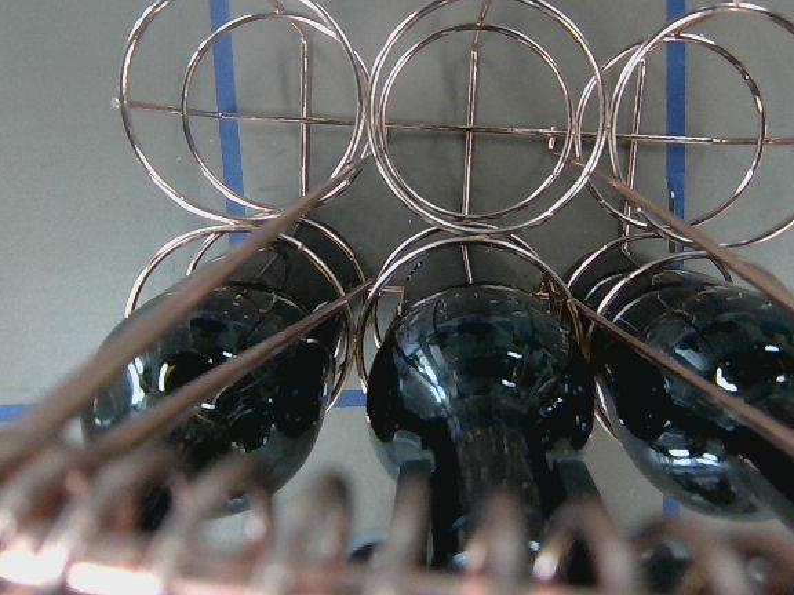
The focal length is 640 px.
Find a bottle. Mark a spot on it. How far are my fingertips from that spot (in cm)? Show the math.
Where the fingertips would meet: pixel (490, 495), depth ≈ 16.0 cm
Bottle: pixel (439, 371), depth ≈ 18.3 cm
Forward = object depth - fingertip depth = 18.3 - 16.0 = 2.3 cm
Right of the fingertips ≈ -1.3 cm
Down from the fingertips ≈ -2.7 cm
Straight-line distance = sqrt(forward^2 + right^2 + down^2) = sqrt(2.3^2 + (-1.3)^2 + (-2.7)^2) = 3.8 cm
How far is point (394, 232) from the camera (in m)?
0.348
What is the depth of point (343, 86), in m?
0.336
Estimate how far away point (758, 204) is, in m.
0.348
